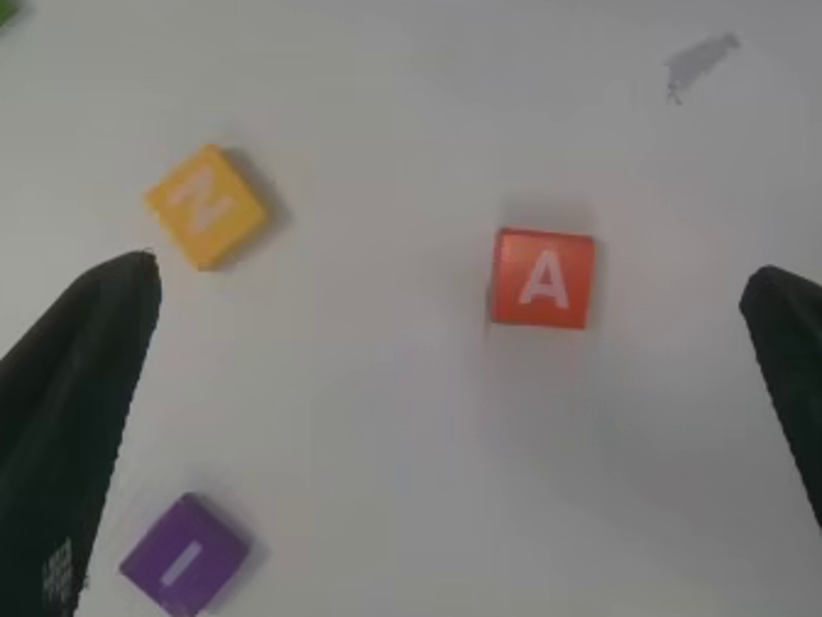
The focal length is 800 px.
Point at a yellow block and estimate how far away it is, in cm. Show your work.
Pixel: (211, 214)
Edges: (176, 168), (236, 245)
Size in pixels = sqrt((236 - 176)^2 + (245 - 168)^2) = 98 px
Real size: about 3.1 cm
Depth = focal length * real size / size in pixels = 800 * 3.1 / 98 = 25.3 cm
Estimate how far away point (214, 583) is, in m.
0.257
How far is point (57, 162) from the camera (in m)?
0.268
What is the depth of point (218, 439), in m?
0.270
